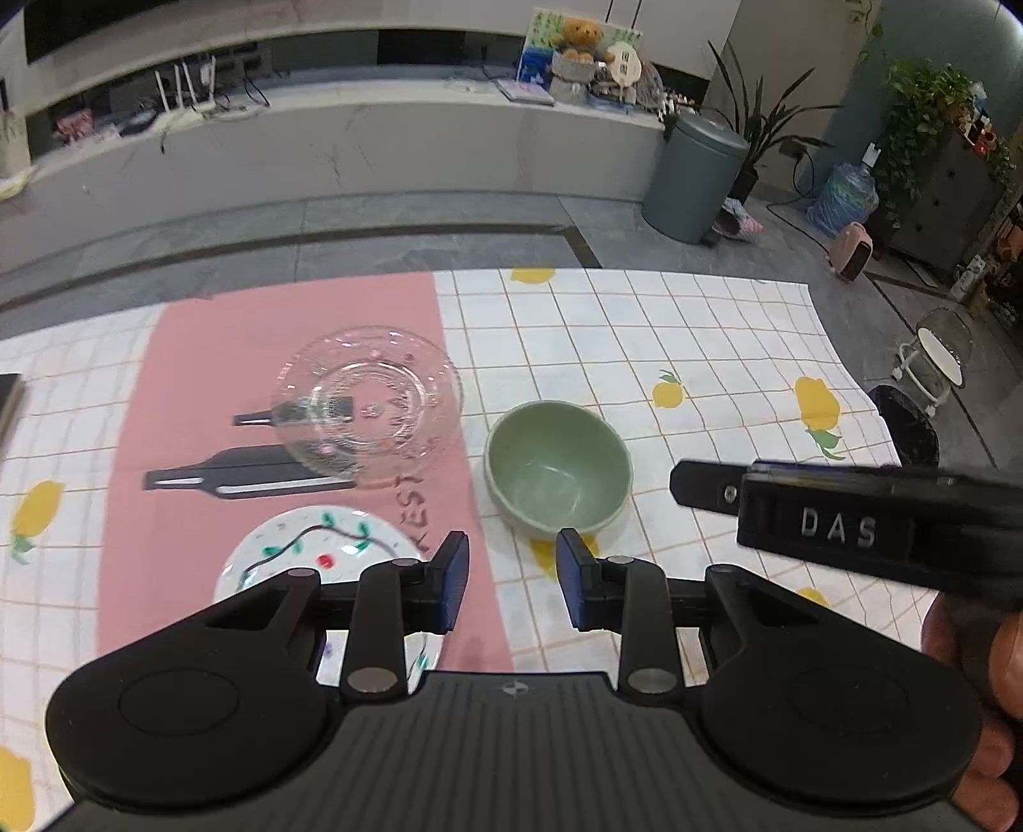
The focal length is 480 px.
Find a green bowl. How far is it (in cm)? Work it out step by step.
Pixel: (558, 468)
Edge pixels: (485, 475), (630, 462)
Span in the image = sqrt((630 - 485)^2 + (475 - 462)^2) = 146 px
True span ≈ 9.8 cm
Depth = focal length * true span / span in the image = 480 * 9.8 / 146 = 32.2 cm
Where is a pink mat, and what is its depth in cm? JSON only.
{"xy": [192, 397], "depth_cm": 34.1}
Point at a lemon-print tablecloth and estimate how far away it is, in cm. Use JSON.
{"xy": [704, 359], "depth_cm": 47.9}
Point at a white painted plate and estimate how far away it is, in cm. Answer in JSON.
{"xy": [301, 551], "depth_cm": 28.6}
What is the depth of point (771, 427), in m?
0.440
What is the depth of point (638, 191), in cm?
149.6
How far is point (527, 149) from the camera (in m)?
1.293
